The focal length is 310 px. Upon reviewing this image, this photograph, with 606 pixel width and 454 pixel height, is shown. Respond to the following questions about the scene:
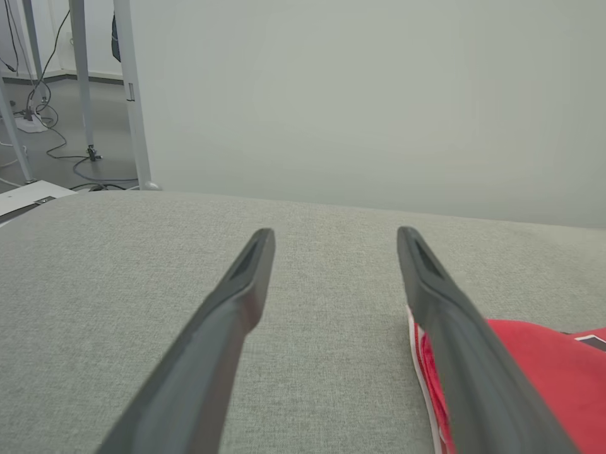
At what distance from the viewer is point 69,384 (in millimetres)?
195

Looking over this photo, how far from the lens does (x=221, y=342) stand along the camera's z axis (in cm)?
7.1

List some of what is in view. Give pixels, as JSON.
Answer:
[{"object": "garment", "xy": [550, 390]}]

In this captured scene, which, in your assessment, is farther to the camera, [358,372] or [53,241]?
[53,241]

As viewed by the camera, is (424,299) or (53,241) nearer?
(424,299)

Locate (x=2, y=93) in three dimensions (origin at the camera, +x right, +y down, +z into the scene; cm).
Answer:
(-89.4, -39.9, 90.8)

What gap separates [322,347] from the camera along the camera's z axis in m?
0.233

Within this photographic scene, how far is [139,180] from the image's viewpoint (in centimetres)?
65.9

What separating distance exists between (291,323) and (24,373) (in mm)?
176

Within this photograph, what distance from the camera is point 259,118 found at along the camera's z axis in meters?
0.589

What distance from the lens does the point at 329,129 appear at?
59.5 centimetres

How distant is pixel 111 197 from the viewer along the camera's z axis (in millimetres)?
408

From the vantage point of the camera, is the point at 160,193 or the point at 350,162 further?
the point at 350,162

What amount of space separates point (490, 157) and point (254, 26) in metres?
0.523

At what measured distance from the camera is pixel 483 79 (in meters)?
0.536

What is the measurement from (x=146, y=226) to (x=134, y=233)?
17mm

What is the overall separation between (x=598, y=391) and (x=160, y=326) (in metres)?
0.314

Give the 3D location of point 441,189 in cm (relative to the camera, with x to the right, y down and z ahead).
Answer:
(30.4, -8.2, 65.5)
